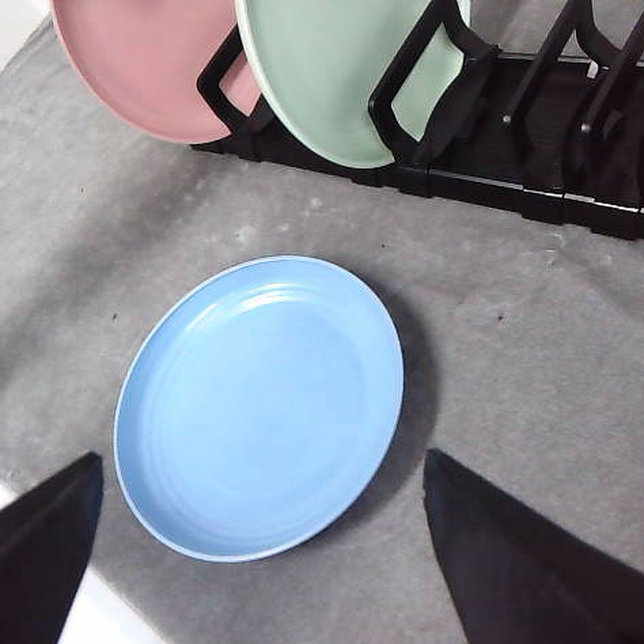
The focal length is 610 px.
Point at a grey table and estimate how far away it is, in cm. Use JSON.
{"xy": [576, 341], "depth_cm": 33.0}
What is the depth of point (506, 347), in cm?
34.6
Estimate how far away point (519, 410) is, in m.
0.327
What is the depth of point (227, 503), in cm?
36.7
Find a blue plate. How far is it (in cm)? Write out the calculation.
Location: (260, 405)
Edge pixels: (151, 532), (367, 286)
Size in pixels = √((367 − 151)² + (532 − 286)²) = 327 px
Actual size ≈ 19.5 cm
Distance from the camera = focal length × actual size ÷ size in pixels = 610 × 19.5 ÷ 327 = 36.4 cm
